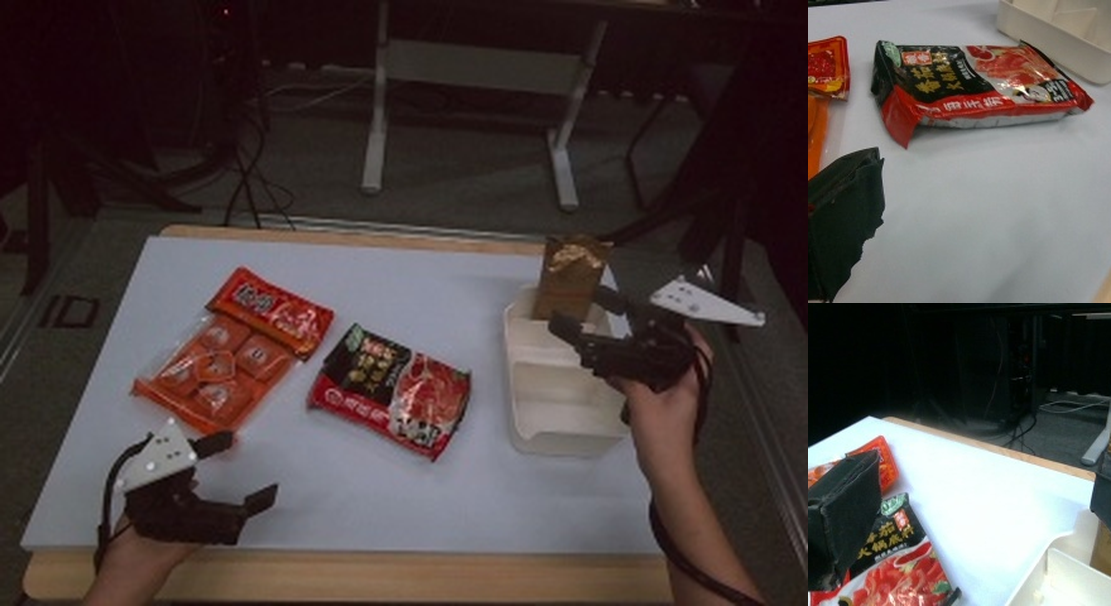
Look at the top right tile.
[INFO] distance from camera to the black-and-red packet @ column 980, row 79: 29.0 cm
[INFO] depth at pixel column 850, row 86: 28.8 cm
[INFO] measured depth of pixel column 932, row 120: 24.4 cm
